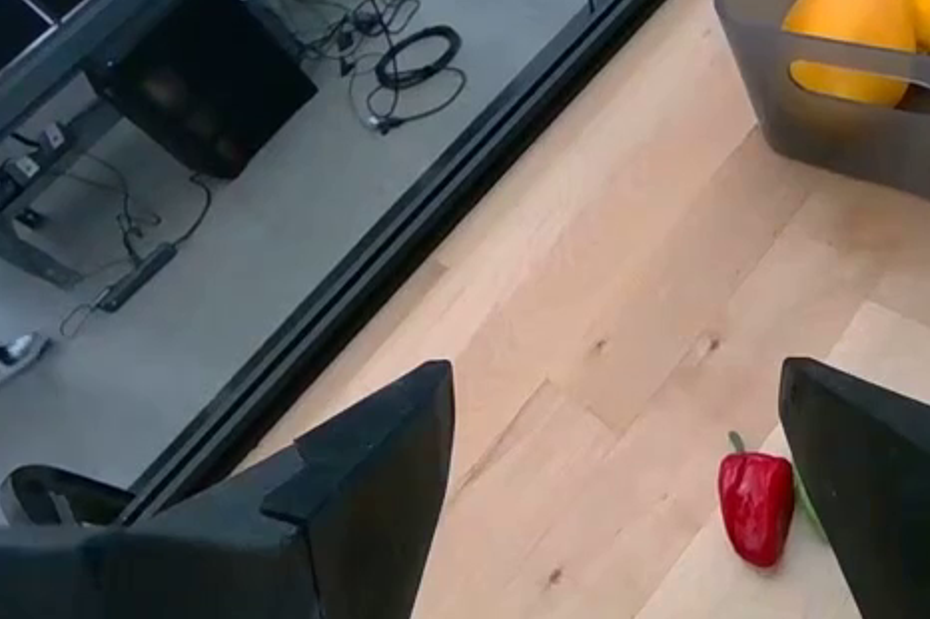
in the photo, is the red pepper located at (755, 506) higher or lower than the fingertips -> lower
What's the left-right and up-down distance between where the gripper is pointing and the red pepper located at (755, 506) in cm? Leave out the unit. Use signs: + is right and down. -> (+5.5, +8.5)
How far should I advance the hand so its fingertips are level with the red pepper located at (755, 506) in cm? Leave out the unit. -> 7.8
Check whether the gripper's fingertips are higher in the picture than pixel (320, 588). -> yes
